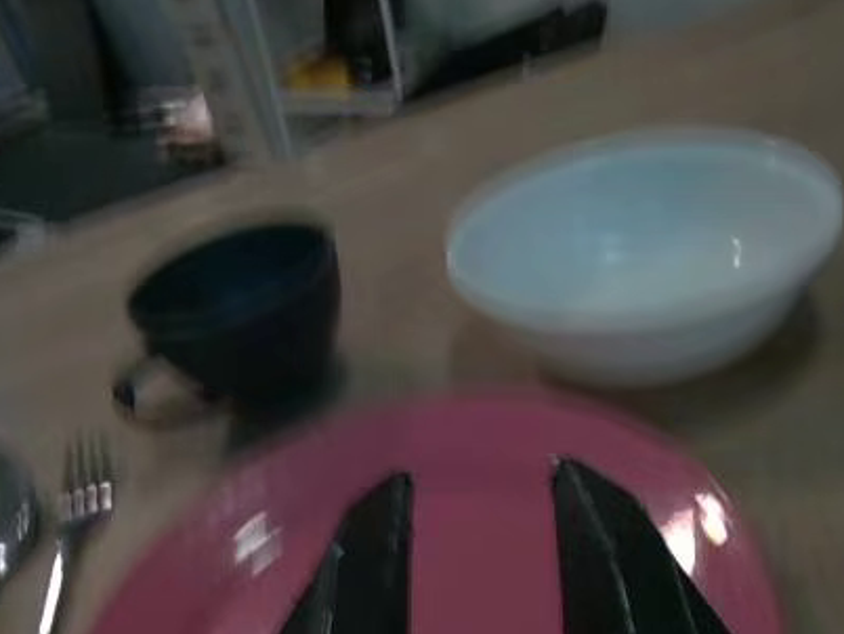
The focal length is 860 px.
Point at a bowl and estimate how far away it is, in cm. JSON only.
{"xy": [641, 255], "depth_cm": 38.3}
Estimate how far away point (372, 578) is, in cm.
8.1
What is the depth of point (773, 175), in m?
0.36
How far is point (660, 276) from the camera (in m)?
0.37
